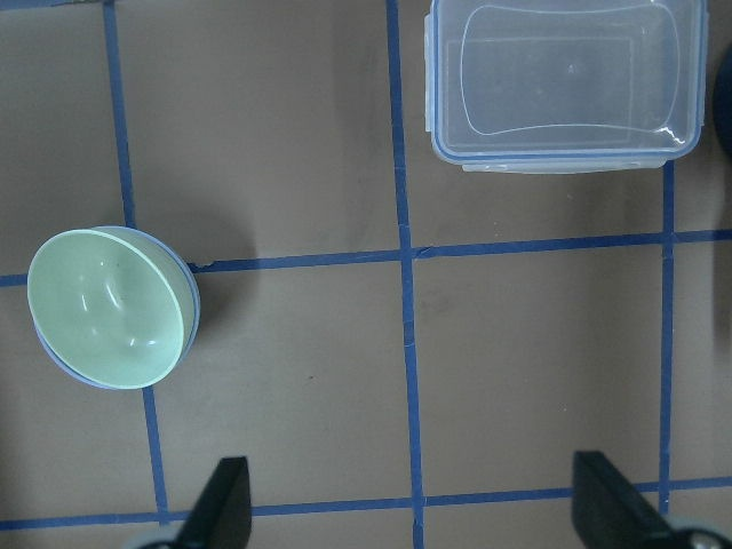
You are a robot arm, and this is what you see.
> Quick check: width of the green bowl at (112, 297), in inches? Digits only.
5.3
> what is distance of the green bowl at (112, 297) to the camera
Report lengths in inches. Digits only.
18.7
